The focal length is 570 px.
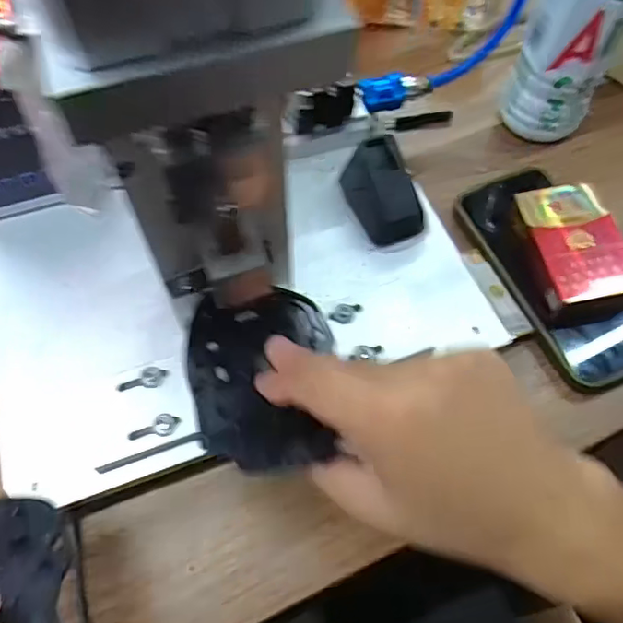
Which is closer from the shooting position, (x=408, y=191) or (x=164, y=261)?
(x=164, y=261)

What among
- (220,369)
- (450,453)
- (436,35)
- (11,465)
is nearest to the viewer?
(450,453)

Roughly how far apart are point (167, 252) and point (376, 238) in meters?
0.161

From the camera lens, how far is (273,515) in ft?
1.077

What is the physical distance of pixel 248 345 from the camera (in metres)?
0.299

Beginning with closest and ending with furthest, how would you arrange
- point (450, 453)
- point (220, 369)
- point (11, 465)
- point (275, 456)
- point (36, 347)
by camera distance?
1. point (450, 453)
2. point (275, 456)
3. point (220, 369)
4. point (11, 465)
5. point (36, 347)

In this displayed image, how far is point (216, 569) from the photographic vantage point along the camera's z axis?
0.320m

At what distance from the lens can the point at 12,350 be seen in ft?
1.161

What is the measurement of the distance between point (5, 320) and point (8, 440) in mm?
80

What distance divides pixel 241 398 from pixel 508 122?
0.336 metres

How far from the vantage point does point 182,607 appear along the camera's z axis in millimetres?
311

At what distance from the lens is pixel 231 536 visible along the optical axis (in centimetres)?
32.6

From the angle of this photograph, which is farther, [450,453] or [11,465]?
[11,465]

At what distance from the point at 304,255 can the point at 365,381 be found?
0.167m

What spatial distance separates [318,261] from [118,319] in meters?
0.135

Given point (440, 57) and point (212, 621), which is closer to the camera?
point (212, 621)

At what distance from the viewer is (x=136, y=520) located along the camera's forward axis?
32.6cm

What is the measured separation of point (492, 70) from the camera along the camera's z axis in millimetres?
530

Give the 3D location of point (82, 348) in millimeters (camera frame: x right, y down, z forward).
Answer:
(-144, 24, 361)

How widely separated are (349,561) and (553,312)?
201 mm

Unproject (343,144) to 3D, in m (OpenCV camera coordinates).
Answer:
(0.023, -0.123, 0.422)

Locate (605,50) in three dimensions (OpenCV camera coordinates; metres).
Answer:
(0.199, -0.177, 0.386)

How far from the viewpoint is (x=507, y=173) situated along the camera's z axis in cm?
42.9
